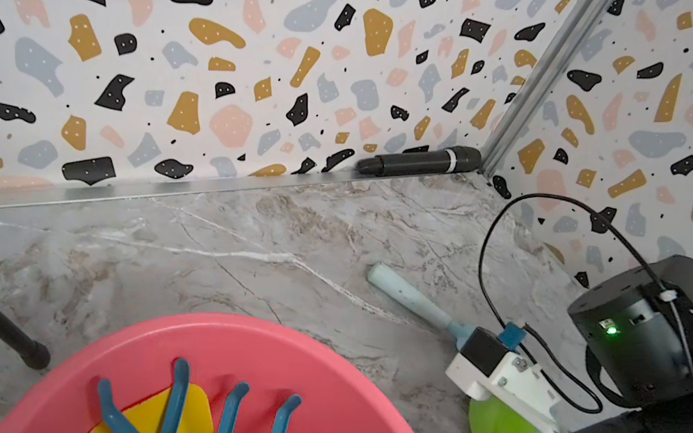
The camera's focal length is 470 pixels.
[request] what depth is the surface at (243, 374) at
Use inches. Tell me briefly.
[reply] Along the camera's viewing axis, the surface at (243, 374) is 10.0 inches out.
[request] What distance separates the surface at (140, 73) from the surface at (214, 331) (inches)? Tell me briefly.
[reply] The distance from the surface at (140, 73) to the surface at (214, 331) is 13.0 inches.
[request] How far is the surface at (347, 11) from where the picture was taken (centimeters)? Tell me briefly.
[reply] The z-distance from the camera to the surface at (347, 11) is 55.1 centimeters.
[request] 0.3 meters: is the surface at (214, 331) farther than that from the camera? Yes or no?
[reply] no
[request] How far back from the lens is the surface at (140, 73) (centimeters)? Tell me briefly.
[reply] Measured from the camera, the surface at (140, 73) is 46.5 centimeters away.
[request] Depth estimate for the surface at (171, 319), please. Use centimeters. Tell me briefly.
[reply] The surface at (171, 319) sits 22.9 centimeters from the camera.
